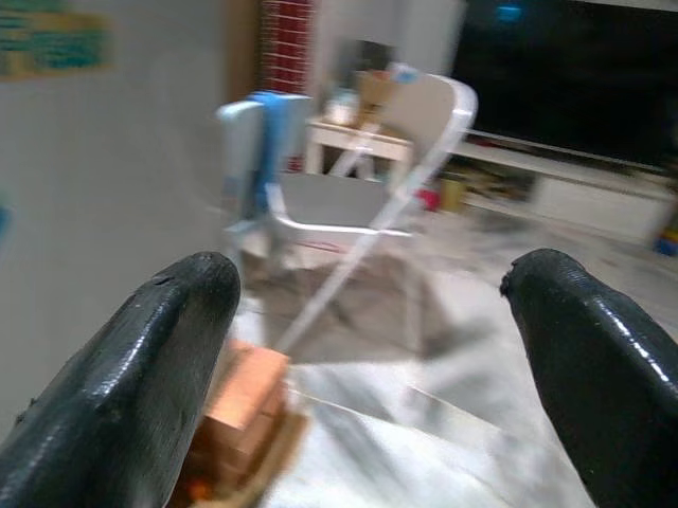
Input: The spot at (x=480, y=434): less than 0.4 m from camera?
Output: No
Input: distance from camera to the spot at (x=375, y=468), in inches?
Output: 37.0 in
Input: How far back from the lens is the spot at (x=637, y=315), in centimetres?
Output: 7.0 cm
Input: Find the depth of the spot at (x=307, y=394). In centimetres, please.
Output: 108.7 cm
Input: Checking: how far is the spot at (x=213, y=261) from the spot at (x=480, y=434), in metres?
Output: 1.116 m
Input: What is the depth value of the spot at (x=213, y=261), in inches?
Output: 3.7 in
